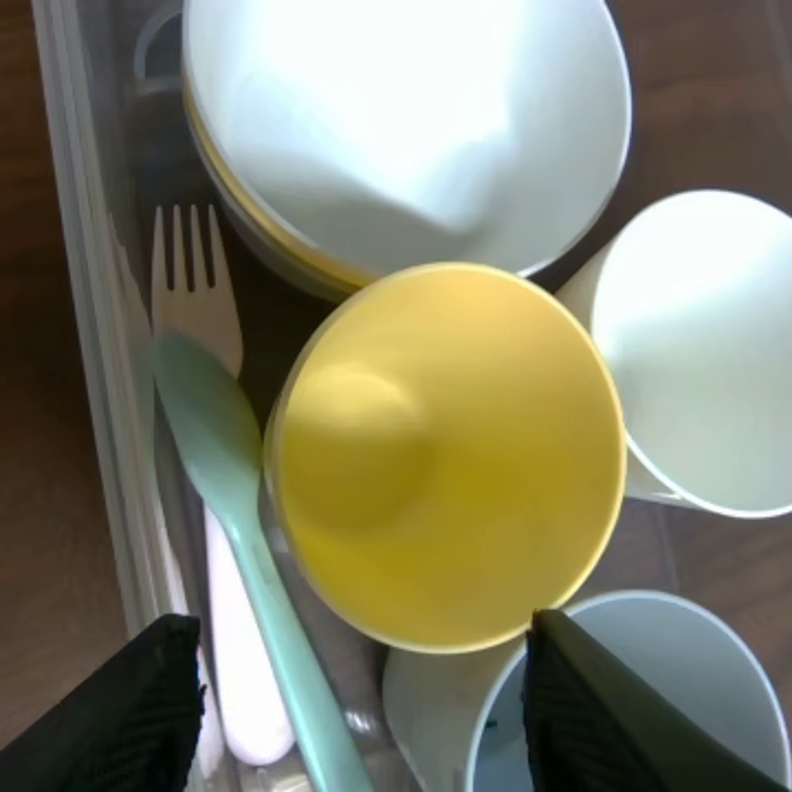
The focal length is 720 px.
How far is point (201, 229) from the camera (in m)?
0.225
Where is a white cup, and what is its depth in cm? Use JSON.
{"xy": [716, 304], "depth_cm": 19.9}
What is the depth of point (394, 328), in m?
0.160
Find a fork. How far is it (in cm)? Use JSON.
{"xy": [192, 304], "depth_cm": 22.2}
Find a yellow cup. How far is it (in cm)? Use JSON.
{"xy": [513, 454], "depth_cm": 16.6}
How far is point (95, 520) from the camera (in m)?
0.207
